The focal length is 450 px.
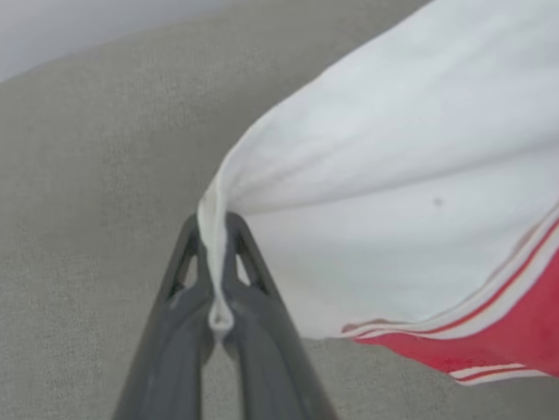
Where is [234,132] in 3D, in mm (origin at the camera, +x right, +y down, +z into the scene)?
(-37, -62, 358)

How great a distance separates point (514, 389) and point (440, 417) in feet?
0.159

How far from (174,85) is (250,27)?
0.088m

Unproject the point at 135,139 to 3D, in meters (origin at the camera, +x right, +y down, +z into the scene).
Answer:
(-0.122, -0.060, 0.366)

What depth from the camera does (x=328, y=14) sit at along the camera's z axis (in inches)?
15.50

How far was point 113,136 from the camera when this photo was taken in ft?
1.210

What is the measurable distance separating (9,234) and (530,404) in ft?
1.269

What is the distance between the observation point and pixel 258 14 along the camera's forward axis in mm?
399

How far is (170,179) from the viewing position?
353 millimetres

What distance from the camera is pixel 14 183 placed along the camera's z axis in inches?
14.32

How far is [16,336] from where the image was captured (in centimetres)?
33.0

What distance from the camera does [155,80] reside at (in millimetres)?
382

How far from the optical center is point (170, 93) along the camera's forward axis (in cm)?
37.6

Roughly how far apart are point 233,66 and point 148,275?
0.618 feet

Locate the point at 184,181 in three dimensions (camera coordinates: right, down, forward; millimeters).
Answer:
(-75, -22, 351)

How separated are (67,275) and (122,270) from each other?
0.148 ft

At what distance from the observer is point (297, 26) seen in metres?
0.390

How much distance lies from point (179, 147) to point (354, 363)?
0.202 metres
